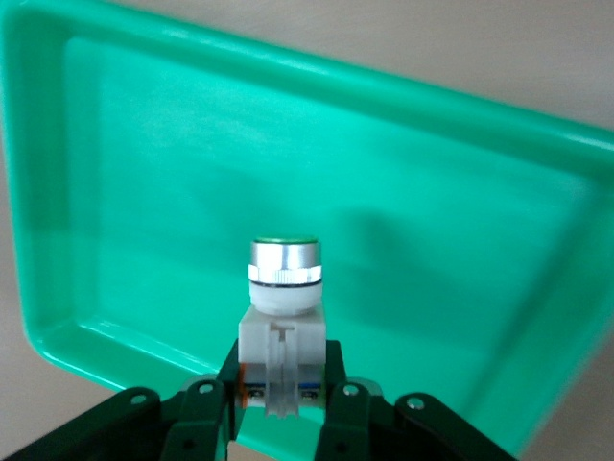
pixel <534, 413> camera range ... 19.5 cm
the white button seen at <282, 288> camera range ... 13.2 cm
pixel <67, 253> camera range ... 26.5 cm
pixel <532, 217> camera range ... 18.4 cm
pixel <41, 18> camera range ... 19.3 cm
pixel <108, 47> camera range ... 20.3 cm
